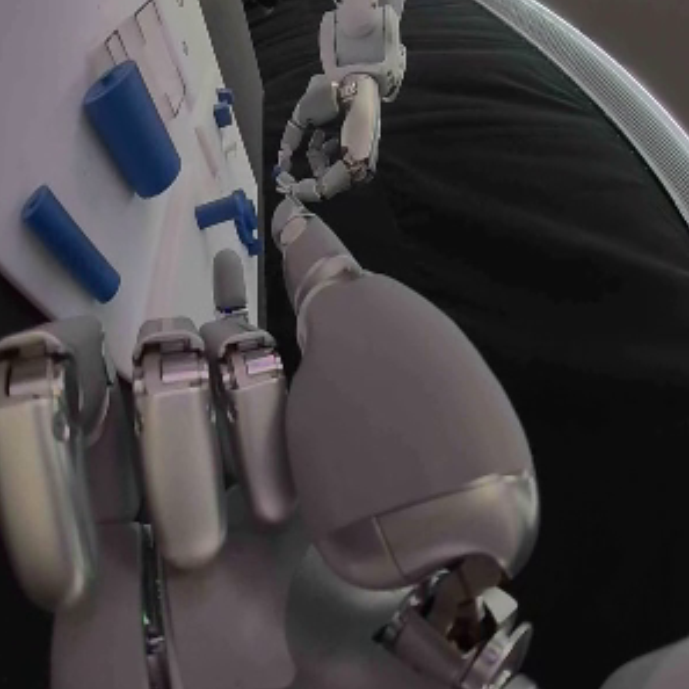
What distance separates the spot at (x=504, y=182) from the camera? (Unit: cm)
Estimated at 87.4 cm.
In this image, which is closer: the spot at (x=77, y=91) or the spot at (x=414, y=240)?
The spot at (x=77, y=91), I think.
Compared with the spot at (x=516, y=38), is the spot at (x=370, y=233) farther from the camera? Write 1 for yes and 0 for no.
0
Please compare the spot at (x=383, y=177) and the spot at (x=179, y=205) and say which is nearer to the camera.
The spot at (x=179, y=205) is the nearer one.
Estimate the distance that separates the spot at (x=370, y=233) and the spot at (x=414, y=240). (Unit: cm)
That's roughly 12.2 cm.
